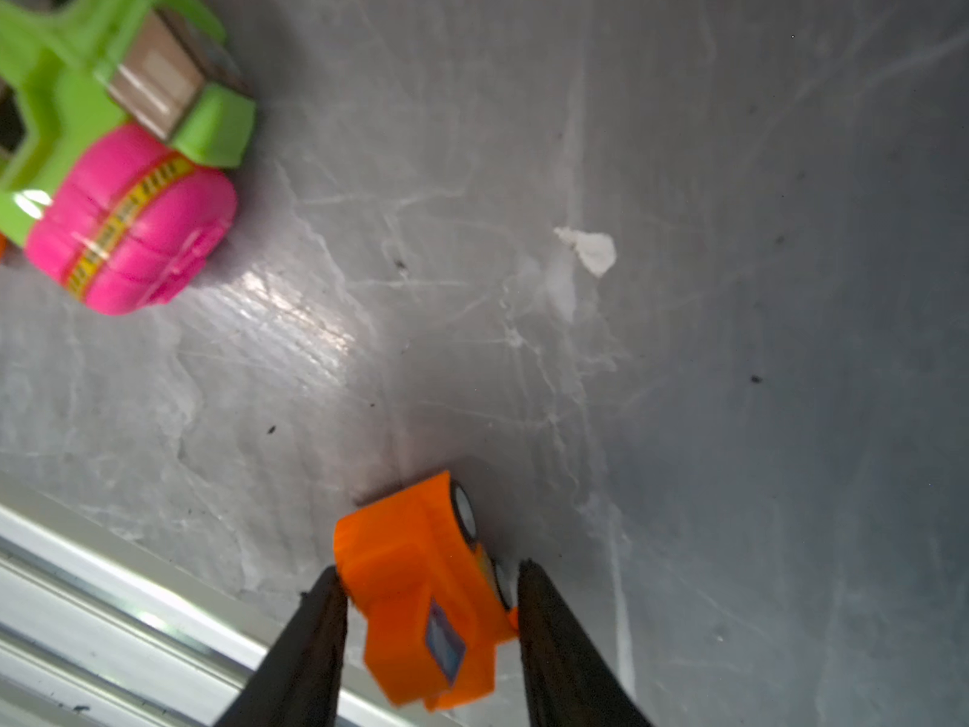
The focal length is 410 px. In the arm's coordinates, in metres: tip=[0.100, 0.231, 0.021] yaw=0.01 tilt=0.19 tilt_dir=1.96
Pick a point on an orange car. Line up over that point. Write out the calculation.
Orange car: at (425, 598)
Where the gripper would land: (427, 584)
Error right in the picture: about 0.001 m
Error up in the picture: about 0.011 m, ignoring height (the point only appears below the landing spot because of the viewpoint)
Picture right, in the arm's axes = (cos(yaw), sin(yaw)) = (cos(0.01), sin(0.01)) = (1.000, 0.010)
Picture up, in the arm's axes = (-sin(yaw), cos(yaw)) = (-0.010, 1.000)
Move = error right * picture right + error up * picture up = 0.001 * (1.000, 0.010) + 0.011 * (-0.010, 1.000) = (0.001, 0.011) m
Target = tip + move = (0.100, 0.231) + (0.001, 0.011) = (0.101, 0.242) m
Length of the move = sqrt(0.001^2 + 0.011^2) = 0.011 m
Lined up before moving (within 0.02 m)? 0.011 < 0.02, so yes
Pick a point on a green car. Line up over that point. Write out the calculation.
Green car: at (116, 158)
Where the gripper would land: (427, 584)
Error right in the picture: about -0.043 m
Error up in the picture: about 0.083 m
Picture right, in the arm's axes = (cos(yaw), sin(yaw)) = (cos(0.01), sin(0.01)) = (1.000, 0.010)
Picture up, in the arm's axes = (-sin(yaw), cos(yaw)) = (-0.010, 1.000)
Move = error right * picture right + error up * picture up = -0.043 * (1.000, 0.010) + 0.083 * (-0.010, 1.000) = (-0.044, 0.083) m
Target = tip + move = (0.100, 0.231) + (-0.044, 0.083) = (0.056, 0.314) m
Length of the move = sqrt((-0.044)^2 + 0.083^2) = 0.094 m
Lined up before moving (within 0.02 m)? 0.094 >= 0.02, so no
